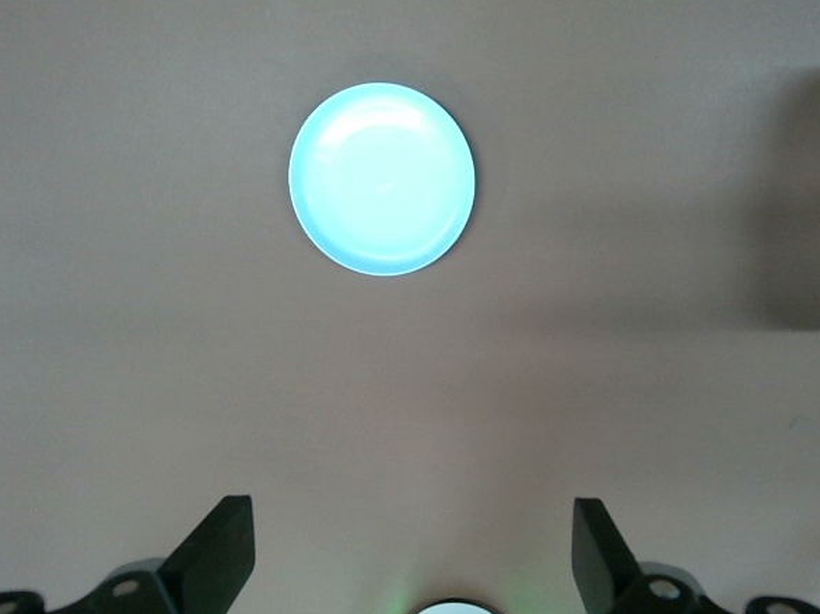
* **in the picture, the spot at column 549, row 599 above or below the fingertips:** below
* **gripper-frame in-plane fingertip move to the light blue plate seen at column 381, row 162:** 2 inches to the left and 7 inches up
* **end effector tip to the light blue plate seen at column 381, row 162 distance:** 17 inches
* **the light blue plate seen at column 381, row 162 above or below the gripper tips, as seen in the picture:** above
